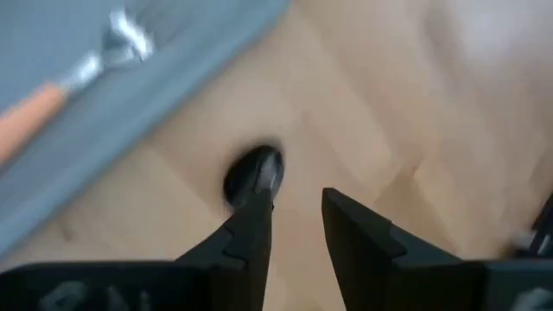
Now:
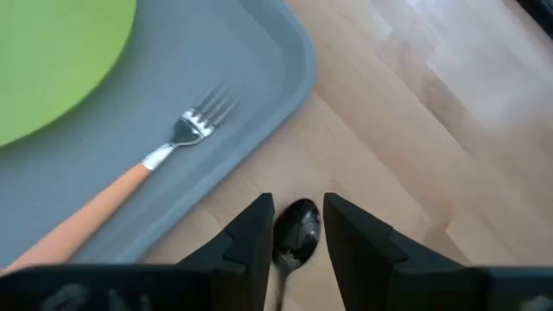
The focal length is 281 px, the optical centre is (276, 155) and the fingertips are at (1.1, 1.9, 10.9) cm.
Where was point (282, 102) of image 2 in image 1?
[248, 16]
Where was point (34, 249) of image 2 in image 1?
out of view
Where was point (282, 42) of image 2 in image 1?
out of view
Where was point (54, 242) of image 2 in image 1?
out of view
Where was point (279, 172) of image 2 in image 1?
[239, 105]
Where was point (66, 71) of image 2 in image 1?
out of view
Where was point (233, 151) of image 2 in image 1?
[184, 76]
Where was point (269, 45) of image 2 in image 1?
out of view
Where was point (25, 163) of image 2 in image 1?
out of view
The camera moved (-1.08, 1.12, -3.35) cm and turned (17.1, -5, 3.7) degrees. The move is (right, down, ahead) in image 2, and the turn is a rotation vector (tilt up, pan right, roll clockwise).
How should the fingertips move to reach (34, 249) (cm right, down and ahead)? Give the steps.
Match in image 1: out of view, so can't triangulate
Depth by eye ~ 15.9 cm
Right of the camera ~ -13.9 cm
Down from the camera ~ 5.4 cm
From the fingertips = (right, down, depth) - fingertips = (-13.9, 5.4, 15.9) - (1.1, 1.9, 10.9) = (-15.0, 3.5, 5.0) cm
Between the fingers? no
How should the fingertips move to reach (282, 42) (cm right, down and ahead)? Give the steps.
Match in image 1: out of view, so can't triangulate
Depth by eye ~ 24.9 cm
Right of the camera = (x - centre x) * depth / focal length = (282 - 276) * 24.9 / 281 = 0.5 cm
Down from the camera = (y - centre y) * depth / focal length = (42 - 155) * 24.9 / 281 = -10.0 cm
From the fingertips = (right, down, depth) - fingertips = (0.5, -10.0, 24.9) - (1.1, 1.9, 10.9) = (-0.6, -11.9, 14.0) cm
Between the fingers? no
